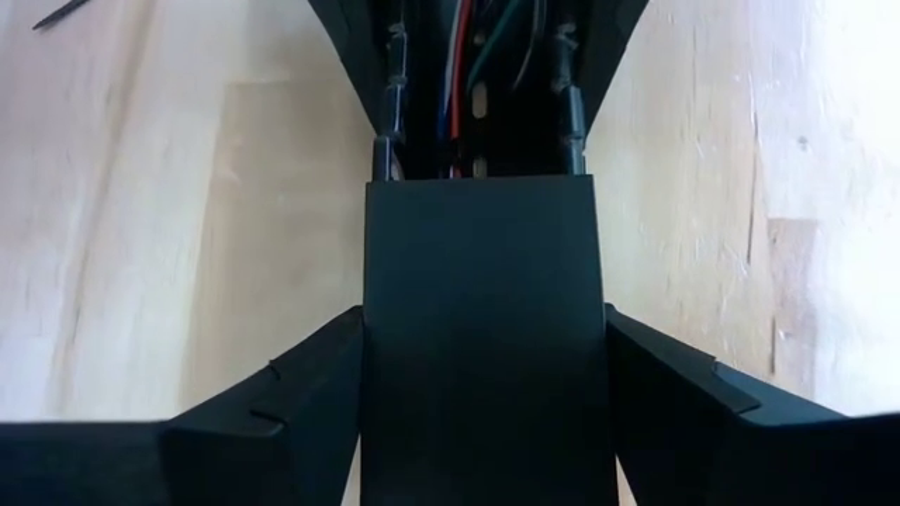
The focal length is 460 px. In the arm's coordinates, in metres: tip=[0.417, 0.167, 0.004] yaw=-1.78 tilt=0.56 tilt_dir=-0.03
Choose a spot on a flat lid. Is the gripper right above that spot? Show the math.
Flat lid: at (484, 350)
Spot straight below the gripper: (495, 332)
Gap right in the image ≈ -0.002 m
Gap up in the image ≈ -0.005 m
Image right, in the arm's axes = (cos(yaw), sin(yaw)) = (cos(-1.78), sin(-1.78)) = (-0.208, -0.978)
Image up, in the arm's axes = (-sin(yaw), cos(yaw)) = (0.978, -0.208)
Move = gap right × image right + gap up × image up = -0.002 × (-0.208, -0.978) + (-0.005) × (0.978, -0.208) = (-0.004, 0.003) m
New position = tip + move = (0.417, 0.167) + (-0.004, 0.003) = (0.413, 0.170) m
Distance to move = √((-0.004)² + 0.003²) = 0.005 m
Lined up (within 0.02 m)? 0.005 < 0.02, so yes
